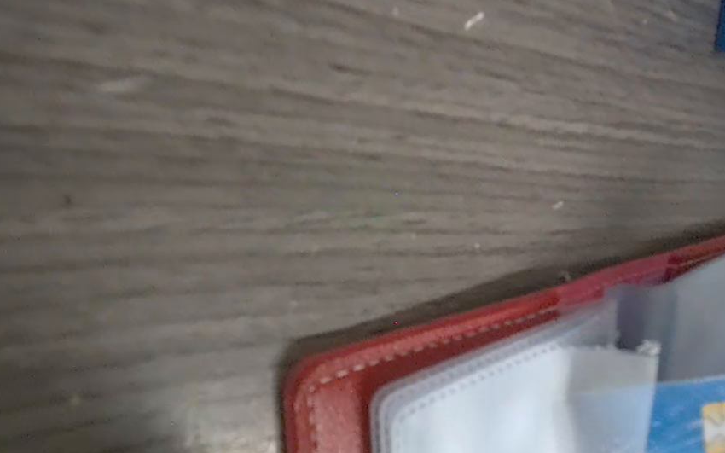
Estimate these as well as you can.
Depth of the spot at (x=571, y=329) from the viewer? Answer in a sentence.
In camera coordinates, the spot at (x=571, y=329) has a depth of 11.0 cm.
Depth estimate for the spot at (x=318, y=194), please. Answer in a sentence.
The estimated depth of the spot at (x=318, y=194) from the camera is 8.1 cm.
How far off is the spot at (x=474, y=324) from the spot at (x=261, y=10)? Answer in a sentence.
The distance of the spot at (x=261, y=10) from the spot at (x=474, y=324) is about 5.8 cm.
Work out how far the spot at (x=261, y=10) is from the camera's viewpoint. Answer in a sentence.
From the viewpoint of this photo, the spot at (x=261, y=10) is 7.2 cm away.
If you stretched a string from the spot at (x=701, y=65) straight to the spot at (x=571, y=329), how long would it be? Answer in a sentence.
Between the spot at (x=701, y=65) and the spot at (x=571, y=329), the distance is 6.9 cm.
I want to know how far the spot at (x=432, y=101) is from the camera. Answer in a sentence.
Seen from the camera, the spot at (x=432, y=101) lies at a depth of 9.1 cm.
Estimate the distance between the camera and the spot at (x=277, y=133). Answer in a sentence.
The spot at (x=277, y=133) lies at roughly 7.6 cm from the camera.
